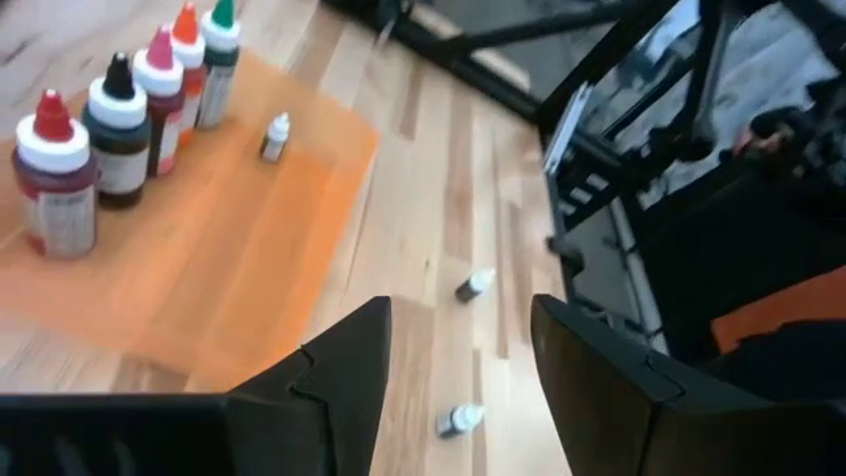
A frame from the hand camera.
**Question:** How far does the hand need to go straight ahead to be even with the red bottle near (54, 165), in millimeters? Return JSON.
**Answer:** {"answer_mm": 117}

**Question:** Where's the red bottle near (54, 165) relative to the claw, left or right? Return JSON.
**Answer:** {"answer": "left"}

